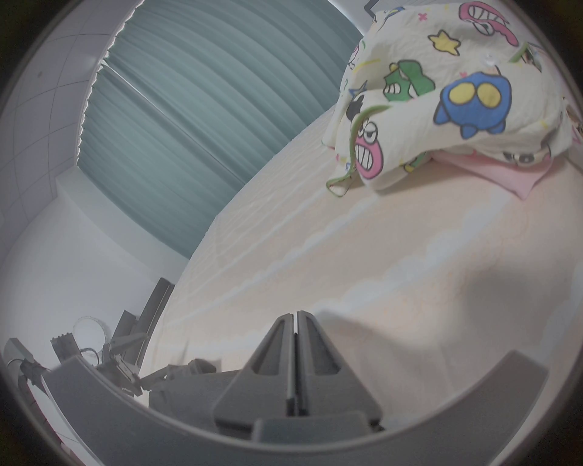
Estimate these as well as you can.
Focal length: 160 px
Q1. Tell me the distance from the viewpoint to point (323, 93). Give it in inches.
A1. approx. 39.3 in

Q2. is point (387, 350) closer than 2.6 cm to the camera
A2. no

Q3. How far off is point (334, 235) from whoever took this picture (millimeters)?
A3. approx. 143 mm

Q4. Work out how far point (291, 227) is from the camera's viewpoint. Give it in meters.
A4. approx. 0.213 m

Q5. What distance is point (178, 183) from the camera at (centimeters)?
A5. approx. 145.9 cm

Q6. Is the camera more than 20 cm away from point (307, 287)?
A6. no

